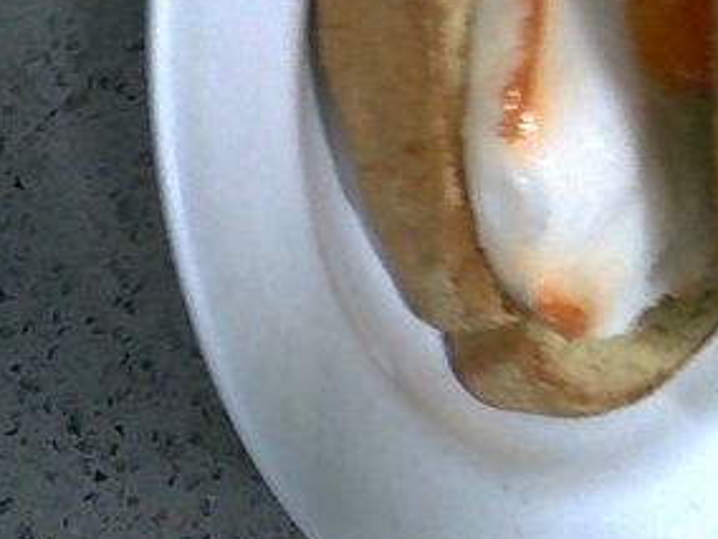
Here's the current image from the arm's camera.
(1) distance camera point (380, 433)
(in centimeters)
Solution: 15.6 cm
(2) I'd like to know the distance between point (693, 320) and point (135, 487). (in centimeters)
Solution: 11.2 cm
(3) How much distance separates the camera from point (615, 84) in centimeters?
Solution: 15.2 cm
(4) From where the camera stands, is point (145, 530) or point (693, 320) closer?
Solution: point (145, 530)
(5) I need the actual distance from point (259, 158) to point (380, 433), not the on-screen one. (in centimeters)
Solution: 4.8 cm
